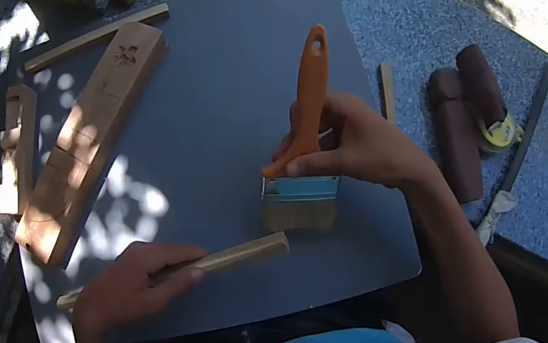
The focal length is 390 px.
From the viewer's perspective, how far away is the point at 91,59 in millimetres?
443

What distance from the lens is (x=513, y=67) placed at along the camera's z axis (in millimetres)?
467

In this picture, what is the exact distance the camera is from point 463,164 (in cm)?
40.1

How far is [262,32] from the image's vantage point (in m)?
0.455

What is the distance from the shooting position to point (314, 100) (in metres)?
0.293

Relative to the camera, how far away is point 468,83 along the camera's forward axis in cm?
41.2

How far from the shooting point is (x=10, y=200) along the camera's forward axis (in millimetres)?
378

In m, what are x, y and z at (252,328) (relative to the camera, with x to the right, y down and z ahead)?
(-0.022, 0.164, 0.383)

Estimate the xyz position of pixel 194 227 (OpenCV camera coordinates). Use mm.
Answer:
(-96, 67, 462)

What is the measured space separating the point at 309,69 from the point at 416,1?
31.2 cm

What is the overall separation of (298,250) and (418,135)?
203 mm

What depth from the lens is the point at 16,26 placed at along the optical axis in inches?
19.03

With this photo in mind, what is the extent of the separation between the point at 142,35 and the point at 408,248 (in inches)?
15.03

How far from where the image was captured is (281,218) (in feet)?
1.175

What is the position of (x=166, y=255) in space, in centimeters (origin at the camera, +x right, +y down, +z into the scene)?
(-9.1, 7.1, 31.7)
